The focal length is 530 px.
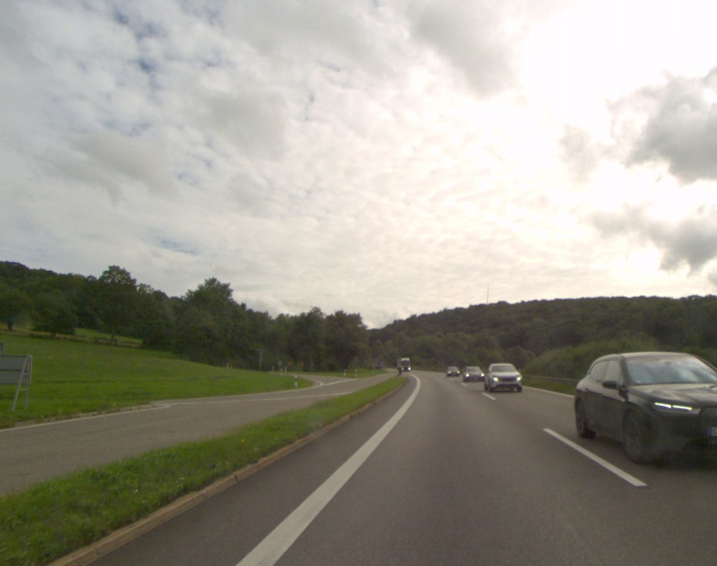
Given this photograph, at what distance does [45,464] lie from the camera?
10334 mm

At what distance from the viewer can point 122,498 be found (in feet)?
19.7

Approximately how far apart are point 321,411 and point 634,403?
439 inches

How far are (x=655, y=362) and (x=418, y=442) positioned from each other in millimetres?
19575

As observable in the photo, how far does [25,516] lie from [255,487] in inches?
115

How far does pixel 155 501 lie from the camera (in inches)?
243

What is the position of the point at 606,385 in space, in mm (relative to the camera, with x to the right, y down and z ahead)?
(5164, 2051, 10094)

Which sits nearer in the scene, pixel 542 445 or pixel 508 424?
pixel 542 445

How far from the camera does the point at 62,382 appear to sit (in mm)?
37027

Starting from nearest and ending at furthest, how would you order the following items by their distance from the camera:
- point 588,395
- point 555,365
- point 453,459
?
point 453,459 < point 588,395 < point 555,365

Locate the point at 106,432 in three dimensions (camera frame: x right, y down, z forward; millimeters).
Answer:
(-6600, 4080, 15068)

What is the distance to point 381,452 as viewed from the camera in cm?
1016

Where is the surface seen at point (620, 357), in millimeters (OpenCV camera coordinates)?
(14745, 3972, 27419)

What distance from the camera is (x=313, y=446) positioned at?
448 inches

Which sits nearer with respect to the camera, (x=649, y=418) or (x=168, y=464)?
(x=168, y=464)

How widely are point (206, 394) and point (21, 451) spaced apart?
70.2 ft

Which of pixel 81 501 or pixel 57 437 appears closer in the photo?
pixel 81 501

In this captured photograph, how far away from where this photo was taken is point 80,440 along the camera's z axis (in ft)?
44.6

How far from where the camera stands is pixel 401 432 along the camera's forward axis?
13.2 meters

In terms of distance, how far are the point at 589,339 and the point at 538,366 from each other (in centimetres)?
1091

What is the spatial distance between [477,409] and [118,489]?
46.9 feet

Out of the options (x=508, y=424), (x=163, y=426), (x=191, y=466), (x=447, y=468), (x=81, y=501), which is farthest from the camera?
(x=163, y=426)

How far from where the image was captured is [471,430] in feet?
42.0
